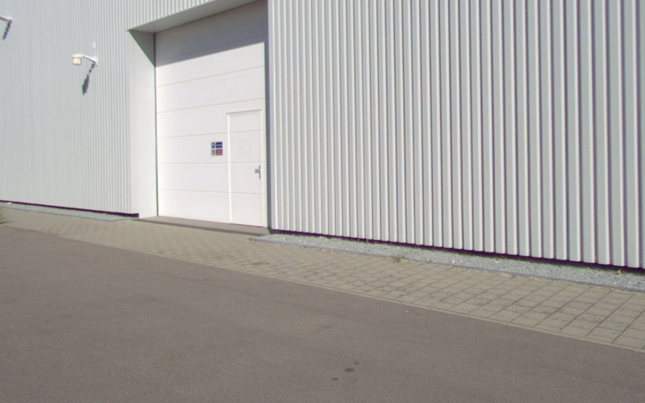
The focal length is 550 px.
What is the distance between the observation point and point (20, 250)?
9.58 metres

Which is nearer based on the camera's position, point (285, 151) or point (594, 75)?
point (594, 75)

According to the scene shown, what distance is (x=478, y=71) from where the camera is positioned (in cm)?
676

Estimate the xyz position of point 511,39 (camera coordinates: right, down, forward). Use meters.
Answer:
(2.28, -1.89, 6.41)

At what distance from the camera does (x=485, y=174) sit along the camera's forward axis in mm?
6831

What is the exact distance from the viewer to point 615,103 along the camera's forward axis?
576 centimetres

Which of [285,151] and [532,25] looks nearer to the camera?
[532,25]

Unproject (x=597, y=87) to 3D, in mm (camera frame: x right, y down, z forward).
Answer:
(3011, -1213, 5830)

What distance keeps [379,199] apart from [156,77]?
305 inches

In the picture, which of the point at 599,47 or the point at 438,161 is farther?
the point at 438,161

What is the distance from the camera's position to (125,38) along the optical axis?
1283cm

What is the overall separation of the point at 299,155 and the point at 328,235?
4.48ft

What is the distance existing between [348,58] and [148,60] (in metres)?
6.85

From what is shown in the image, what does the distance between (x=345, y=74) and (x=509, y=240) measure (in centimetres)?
344

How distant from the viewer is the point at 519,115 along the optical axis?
647cm

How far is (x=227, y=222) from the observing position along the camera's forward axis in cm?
1163

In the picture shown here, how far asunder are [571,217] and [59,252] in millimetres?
7621

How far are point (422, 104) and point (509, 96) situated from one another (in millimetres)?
1234

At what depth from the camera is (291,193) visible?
9.22 m

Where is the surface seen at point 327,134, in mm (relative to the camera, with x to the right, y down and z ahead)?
(82, -1028, 8618)

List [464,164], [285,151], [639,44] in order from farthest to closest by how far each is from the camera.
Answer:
[285,151] → [464,164] → [639,44]

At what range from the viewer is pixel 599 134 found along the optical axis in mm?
5886

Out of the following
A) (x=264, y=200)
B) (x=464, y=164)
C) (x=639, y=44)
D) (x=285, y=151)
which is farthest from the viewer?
(x=264, y=200)
